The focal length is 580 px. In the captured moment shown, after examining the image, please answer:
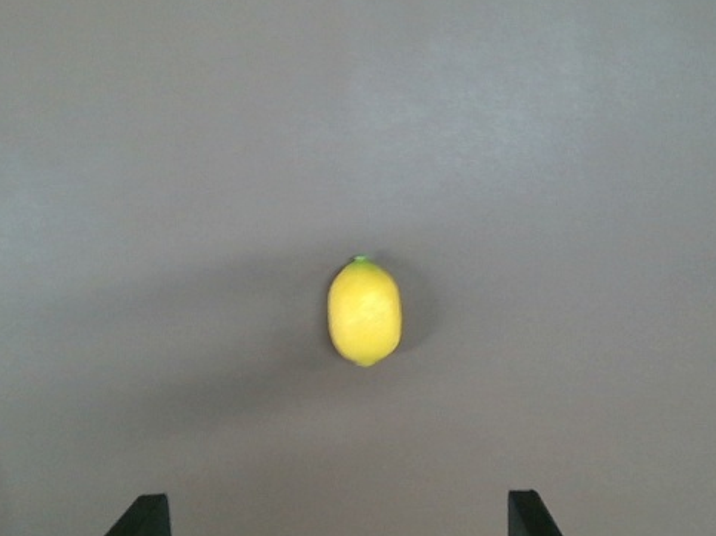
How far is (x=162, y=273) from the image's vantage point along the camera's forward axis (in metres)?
0.523

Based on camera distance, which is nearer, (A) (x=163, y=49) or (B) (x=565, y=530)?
(A) (x=163, y=49)

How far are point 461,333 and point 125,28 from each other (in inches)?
15.34

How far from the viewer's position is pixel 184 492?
55.2cm

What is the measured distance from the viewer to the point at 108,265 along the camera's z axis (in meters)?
0.525

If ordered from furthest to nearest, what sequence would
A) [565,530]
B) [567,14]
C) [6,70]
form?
1. [565,530]
2. [6,70]
3. [567,14]

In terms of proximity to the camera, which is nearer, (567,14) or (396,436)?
(567,14)

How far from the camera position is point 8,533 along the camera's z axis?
56.9 centimetres

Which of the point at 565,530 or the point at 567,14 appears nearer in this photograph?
the point at 567,14

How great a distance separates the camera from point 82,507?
0.561 m

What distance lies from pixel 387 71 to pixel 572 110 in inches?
6.28

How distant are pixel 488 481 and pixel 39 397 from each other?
0.435m

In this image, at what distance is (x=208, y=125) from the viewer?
50.1cm

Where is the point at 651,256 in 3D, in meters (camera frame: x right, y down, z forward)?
(0.259, -0.010, 0.496)

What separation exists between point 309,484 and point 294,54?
0.392 metres

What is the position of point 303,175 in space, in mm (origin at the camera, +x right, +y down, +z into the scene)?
(-47, -80, 503)

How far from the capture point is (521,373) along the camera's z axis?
51.8cm

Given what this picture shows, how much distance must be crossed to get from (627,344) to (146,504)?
47.2 cm

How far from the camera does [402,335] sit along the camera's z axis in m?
0.520

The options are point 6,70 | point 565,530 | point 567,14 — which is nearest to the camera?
point 567,14

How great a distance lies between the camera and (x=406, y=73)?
485 millimetres

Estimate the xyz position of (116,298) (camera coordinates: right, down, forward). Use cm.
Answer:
(-22.0, 2.8, 52.9)

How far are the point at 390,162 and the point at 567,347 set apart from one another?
0.755 ft
